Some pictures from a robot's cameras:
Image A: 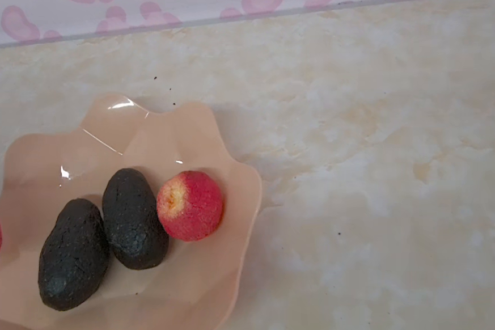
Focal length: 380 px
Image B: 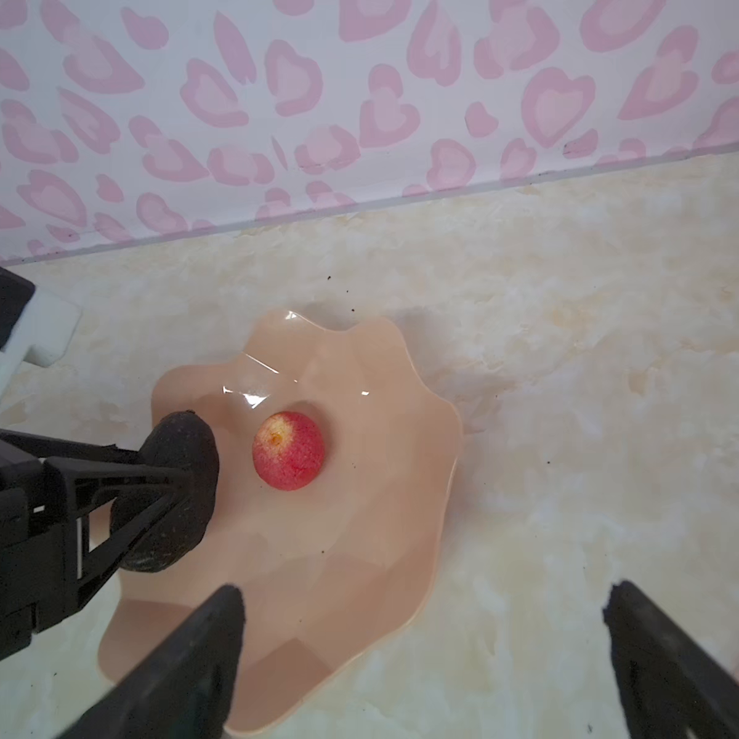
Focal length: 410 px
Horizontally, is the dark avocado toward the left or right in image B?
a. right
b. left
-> b
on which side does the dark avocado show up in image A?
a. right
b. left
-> b
